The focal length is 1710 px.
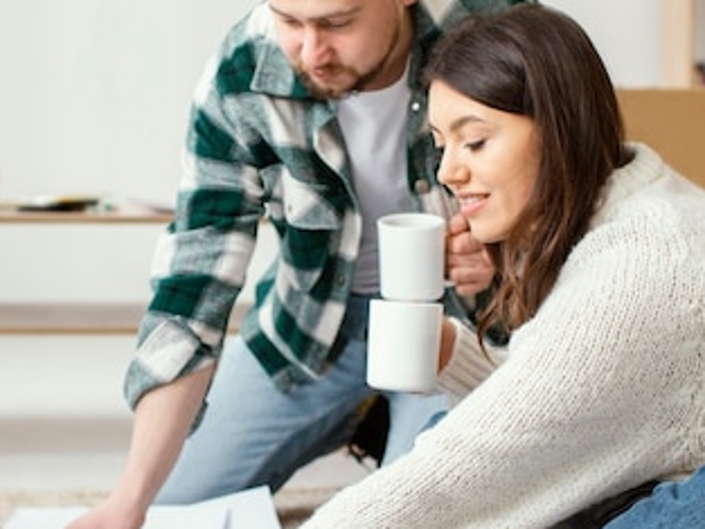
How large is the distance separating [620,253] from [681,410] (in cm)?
17

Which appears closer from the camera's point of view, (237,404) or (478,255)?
(478,255)

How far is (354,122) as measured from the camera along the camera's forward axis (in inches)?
84.9

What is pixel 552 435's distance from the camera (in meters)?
1.46

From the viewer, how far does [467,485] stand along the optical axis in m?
1.45

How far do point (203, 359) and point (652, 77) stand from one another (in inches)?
157

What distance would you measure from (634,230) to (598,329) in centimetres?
11

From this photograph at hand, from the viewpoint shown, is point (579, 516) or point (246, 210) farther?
point (246, 210)

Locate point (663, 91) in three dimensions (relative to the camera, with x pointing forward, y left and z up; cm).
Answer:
(316, -57, 32)

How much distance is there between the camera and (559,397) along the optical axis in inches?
56.9

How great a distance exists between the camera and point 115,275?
546cm

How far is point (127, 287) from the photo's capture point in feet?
17.9

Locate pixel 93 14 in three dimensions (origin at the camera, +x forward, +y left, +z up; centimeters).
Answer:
(534, 81, 78)

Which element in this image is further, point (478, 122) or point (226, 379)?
point (226, 379)

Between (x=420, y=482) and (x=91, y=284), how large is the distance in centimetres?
410

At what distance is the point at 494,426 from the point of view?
4.74ft

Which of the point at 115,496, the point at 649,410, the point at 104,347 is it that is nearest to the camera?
the point at 649,410

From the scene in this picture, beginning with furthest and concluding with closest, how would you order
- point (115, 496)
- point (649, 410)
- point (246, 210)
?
1. point (246, 210)
2. point (115, 496)
3. point (649, 410)

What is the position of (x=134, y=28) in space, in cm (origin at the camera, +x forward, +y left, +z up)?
(537, 69, 75)

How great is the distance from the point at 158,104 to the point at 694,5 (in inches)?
69.9

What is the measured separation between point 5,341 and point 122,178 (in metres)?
0.64

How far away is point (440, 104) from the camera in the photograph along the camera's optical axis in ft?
5.21

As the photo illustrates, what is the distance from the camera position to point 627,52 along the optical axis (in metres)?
5.71
